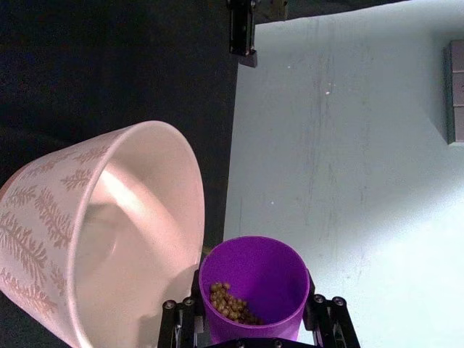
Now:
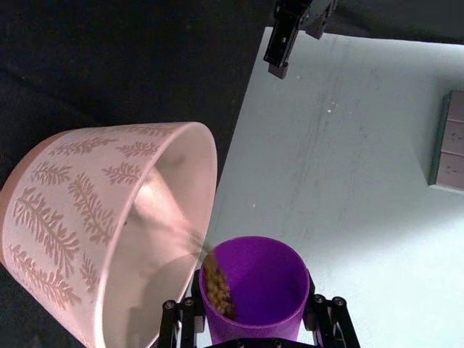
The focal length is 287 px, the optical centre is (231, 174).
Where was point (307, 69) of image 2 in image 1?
[297, 57]
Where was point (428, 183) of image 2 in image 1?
[448, 142]
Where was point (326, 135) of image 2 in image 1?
[330, 117]
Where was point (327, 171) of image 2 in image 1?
[338, 153]
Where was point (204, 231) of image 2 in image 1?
[200, 230]
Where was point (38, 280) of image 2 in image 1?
[25, 297]
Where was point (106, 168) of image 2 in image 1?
[64, 178]
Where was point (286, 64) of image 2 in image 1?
[254, 51]
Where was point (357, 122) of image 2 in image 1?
[359, 97]
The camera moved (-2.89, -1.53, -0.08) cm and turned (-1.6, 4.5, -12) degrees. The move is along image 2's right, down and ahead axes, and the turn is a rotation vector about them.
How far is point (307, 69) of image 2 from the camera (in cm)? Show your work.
Match in image 1: (297, 57)
Lens distortion: small
Without the rotation = (297, 57) rotated by (1.6, -4.5, 12) degrees = (298, 64)
Shift in x = 298 - 307 = -9 px, too small to triangulate
Depth by eye ≈ 85.1 cm
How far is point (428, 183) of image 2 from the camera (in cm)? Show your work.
Match in image 1: (448, 142)
Lens distortion: small
Without the rotation = (448, 142) rotated by (1.6, -4.5, 12) degrees = (417, 177)
Shift in x = 417 - 428 = -11 px
Pixels from centre = 417 - 231 = 186 px
Depth = (focal length · move right - pixels from centre · move ahead) / shift = (287 · (-2.89) - 186 · (-0.08)) / (-11) = (-829.43 - (-14.88)) / (-11) = -814.55 / (-11) = 74.0 cm
